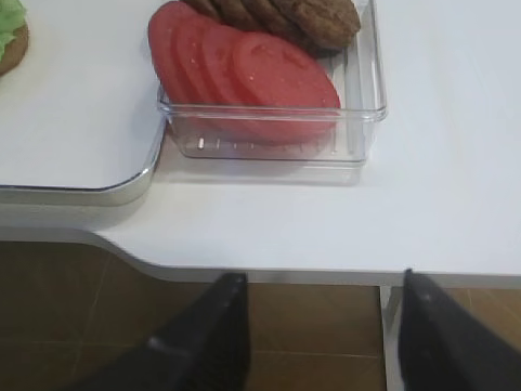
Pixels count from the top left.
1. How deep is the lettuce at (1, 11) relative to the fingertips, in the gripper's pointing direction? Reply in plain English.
The axial distance from the jaws to the lettuce at (1, 11) is 12.1 in.
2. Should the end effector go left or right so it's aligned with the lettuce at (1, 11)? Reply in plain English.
To line up with the lettuce at (1, 11), the gripper must shift left.
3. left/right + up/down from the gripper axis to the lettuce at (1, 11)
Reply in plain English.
To center the lettuce at (1, 11) on the tool axis, the gripper moves 9.1 in to the left and 2.4 in up.
